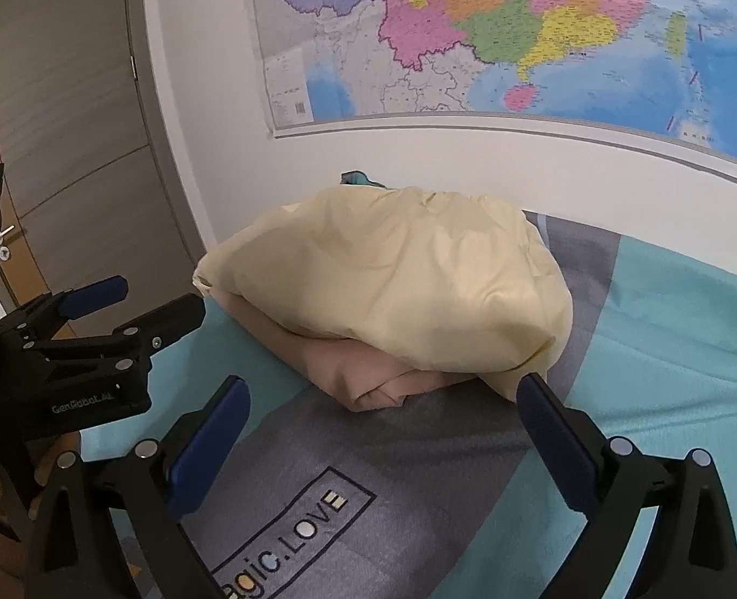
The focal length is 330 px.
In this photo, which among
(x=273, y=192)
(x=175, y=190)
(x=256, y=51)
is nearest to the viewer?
(x=256, y=51)

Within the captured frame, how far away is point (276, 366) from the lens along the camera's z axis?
0.274 meters

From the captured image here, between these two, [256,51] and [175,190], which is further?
[175,190]

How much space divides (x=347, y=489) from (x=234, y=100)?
752mm

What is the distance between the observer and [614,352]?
0.226 m

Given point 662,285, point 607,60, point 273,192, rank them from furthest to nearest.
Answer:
point 273,192 → point 662,285 → point 607,60

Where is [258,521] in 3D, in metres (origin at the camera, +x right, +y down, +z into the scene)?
(-0.071, 0.141, 0.170)

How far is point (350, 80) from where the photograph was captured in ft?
1.319

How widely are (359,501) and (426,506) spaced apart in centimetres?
4.1

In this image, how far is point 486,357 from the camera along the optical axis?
192 mm

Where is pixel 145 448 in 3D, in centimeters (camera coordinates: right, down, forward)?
(-5.5, 3.8, 6.3)

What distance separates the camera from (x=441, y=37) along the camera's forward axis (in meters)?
0.284

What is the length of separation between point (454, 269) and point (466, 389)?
91mm

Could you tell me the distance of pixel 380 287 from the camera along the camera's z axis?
0.219 m

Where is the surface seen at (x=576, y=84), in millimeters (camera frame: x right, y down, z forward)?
(198, -204, 223)

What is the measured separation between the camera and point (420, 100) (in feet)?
1.170

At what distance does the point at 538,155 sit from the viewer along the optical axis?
310 millimetres

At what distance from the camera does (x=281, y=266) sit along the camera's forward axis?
0.254 meters

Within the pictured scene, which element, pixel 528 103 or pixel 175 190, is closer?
pixel 528 103

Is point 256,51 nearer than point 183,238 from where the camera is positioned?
Yes

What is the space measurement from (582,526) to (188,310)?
0.236m

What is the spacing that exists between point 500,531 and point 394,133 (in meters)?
0.450

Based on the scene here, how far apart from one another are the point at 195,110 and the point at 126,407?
0.952 metres
